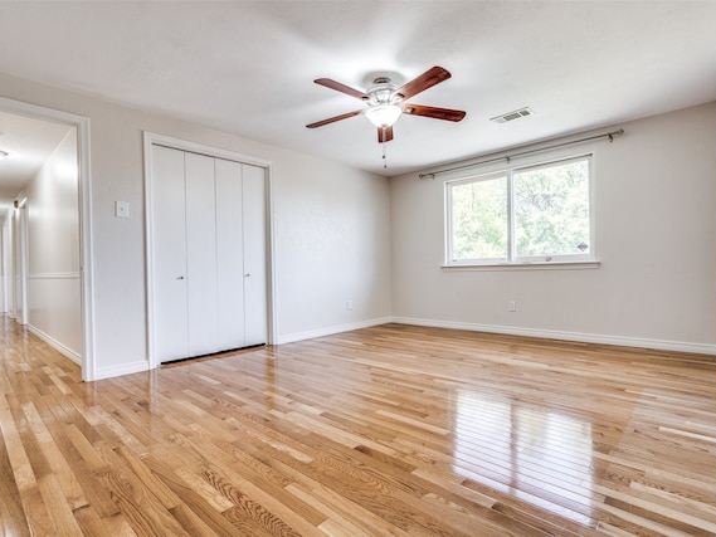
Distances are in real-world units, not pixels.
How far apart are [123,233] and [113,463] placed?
7.01 feet

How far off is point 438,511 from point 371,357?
2259mm

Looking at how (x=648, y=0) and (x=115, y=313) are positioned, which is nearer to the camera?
(x=648, y=0)

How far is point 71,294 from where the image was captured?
3.64m

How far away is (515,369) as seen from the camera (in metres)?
2.98

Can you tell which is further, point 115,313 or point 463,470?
point 115,313

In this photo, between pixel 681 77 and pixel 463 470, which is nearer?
pixel 463 470

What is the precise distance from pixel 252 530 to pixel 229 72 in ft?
8.93

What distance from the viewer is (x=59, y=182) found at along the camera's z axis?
4.11 metres

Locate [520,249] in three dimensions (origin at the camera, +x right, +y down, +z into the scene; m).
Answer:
(1.97, -0.23, 4.46)

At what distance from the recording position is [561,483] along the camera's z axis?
1409 mm

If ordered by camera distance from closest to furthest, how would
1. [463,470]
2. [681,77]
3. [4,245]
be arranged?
[463,470]
[681,77]
[4,245]

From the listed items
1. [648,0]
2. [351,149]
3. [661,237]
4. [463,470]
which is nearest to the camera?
[463,470]

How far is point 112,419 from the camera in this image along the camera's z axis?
2136 mm

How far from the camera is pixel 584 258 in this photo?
3.95 metres

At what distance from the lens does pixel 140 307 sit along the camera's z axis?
325 centimetres

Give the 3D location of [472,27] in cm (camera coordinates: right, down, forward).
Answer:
(67, -141, 215)

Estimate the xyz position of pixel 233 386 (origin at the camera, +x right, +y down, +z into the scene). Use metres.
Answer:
(-0.91, 0.87, 2.72)

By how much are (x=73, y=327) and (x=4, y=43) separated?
2.41 meters

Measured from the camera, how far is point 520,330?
440 centimetres

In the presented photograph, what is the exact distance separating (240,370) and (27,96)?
2586 mm

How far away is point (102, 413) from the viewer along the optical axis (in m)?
2.24

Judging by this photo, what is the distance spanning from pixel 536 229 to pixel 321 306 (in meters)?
2.79
